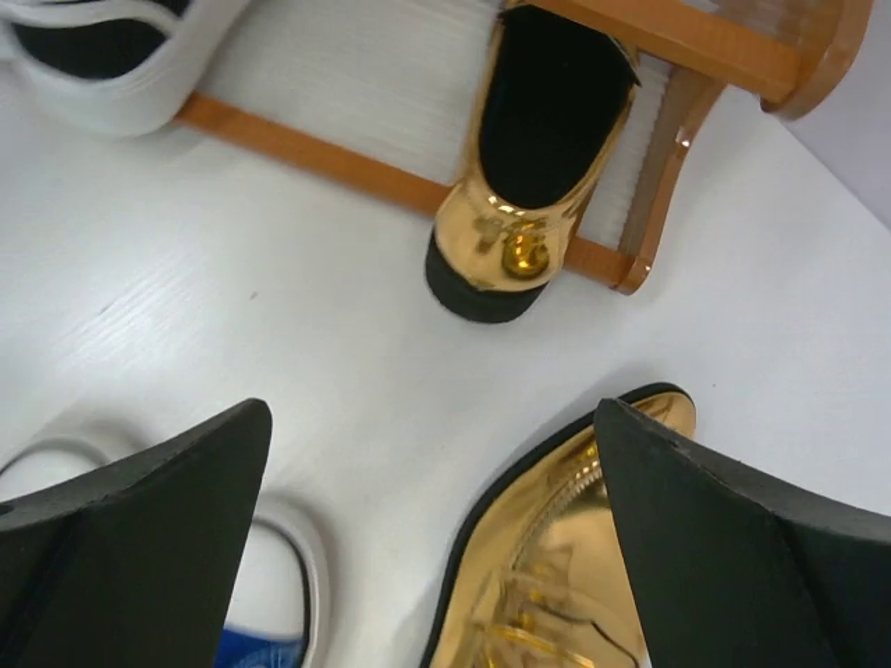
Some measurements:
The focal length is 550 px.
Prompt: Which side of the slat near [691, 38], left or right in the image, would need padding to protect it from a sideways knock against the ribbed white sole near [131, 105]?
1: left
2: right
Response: 1

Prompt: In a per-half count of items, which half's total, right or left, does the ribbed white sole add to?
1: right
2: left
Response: 2

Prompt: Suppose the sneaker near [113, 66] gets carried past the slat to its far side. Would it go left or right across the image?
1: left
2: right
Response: 2

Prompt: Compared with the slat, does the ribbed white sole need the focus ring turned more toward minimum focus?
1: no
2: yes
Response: 1

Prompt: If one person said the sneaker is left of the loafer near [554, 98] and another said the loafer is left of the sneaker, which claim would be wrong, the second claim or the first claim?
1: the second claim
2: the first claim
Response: 1

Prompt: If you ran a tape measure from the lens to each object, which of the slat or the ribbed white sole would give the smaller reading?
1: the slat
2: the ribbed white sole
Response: 1

